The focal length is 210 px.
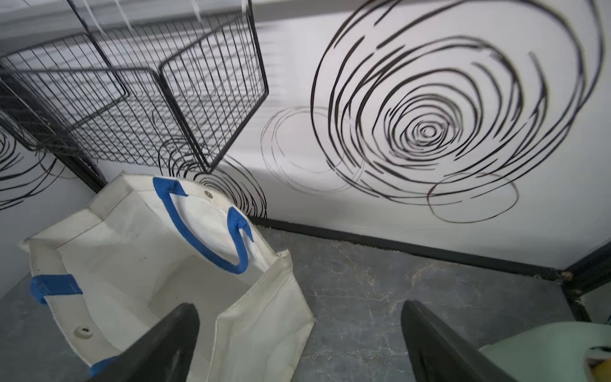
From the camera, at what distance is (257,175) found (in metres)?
0.487

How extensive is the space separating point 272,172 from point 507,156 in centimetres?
38.7

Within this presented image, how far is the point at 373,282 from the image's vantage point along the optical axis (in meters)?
0.410

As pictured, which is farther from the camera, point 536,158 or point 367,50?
point 536,158

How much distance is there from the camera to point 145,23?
275mm

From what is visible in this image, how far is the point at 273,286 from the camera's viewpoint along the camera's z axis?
8.66 inches

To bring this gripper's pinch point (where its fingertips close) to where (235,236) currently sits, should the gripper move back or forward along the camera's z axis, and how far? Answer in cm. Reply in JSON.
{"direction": "forward", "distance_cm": 17.0}

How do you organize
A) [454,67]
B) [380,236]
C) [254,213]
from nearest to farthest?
[454,67], [380,236], [254,213]

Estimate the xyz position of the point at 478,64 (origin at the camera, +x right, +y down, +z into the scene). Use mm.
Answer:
(202, -132, 241)

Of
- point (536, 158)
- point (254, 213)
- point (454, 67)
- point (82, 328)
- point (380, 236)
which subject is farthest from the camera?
point (254, 213)

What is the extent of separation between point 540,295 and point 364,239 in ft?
0.971

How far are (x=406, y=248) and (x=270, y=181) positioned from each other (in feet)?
1.080

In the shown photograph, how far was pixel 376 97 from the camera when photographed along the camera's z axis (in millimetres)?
298

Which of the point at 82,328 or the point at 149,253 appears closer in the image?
the point at 82,328

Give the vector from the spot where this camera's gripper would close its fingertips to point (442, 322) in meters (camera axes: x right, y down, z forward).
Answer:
(0.052, -0.005, -0.017)

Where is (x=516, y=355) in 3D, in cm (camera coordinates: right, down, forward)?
(24.4, 17.3, 24.0)

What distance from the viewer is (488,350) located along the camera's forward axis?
291 millimetres

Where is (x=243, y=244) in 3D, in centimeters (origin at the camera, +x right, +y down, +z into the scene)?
(-7.4, 6.7, 28.6)

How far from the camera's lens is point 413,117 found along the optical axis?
0.990ft

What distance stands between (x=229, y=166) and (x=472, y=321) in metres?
0.534

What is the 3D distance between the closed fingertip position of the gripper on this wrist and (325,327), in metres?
0.327

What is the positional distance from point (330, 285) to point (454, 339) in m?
0.369

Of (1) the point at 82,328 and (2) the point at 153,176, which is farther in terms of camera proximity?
(2) the point at 153,176

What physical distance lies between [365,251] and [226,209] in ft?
1.012

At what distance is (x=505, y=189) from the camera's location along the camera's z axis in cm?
32.8

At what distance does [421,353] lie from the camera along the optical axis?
8.5 centimetres

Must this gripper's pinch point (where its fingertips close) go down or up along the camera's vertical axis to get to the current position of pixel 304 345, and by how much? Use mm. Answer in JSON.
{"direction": "down", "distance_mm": 189}
